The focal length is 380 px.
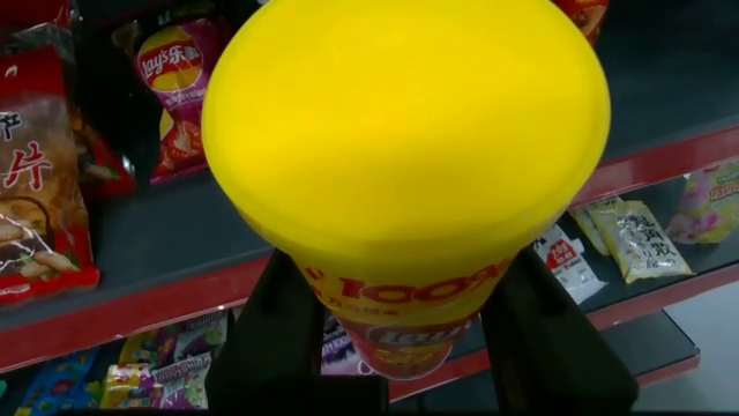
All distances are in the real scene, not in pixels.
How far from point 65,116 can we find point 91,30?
124 mm

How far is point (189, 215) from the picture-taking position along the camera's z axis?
42.5 centimetres

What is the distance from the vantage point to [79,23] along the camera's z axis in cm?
45.6

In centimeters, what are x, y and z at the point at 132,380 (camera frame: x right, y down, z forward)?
(-45.7, 31.6, 72.1)

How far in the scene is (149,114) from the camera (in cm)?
52.3

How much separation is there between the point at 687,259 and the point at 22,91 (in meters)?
1.12

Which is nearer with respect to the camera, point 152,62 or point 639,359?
point 152,62

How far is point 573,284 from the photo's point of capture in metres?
0.74

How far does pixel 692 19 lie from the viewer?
0.59 metres

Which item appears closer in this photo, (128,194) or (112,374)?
(128,194)

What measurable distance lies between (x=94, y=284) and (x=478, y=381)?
3.104 ft

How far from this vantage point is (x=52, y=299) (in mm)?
365

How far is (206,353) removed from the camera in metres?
0.72

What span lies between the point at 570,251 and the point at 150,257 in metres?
0.74

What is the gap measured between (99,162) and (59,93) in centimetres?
8.5

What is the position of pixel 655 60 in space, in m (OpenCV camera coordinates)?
(0.398, -0.218, 0.524)

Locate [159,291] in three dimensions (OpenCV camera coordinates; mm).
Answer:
(-199, 72, 355)

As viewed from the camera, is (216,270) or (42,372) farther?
(42,372)

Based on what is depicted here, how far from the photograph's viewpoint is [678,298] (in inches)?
30.01

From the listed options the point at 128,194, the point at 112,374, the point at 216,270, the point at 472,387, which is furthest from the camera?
the point at 472,387

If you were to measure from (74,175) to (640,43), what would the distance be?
30.56 inches

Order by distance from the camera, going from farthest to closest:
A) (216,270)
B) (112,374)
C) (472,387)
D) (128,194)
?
(472,387), (112,374), (128,194), (216,270)

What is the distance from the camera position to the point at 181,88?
0.43 meters
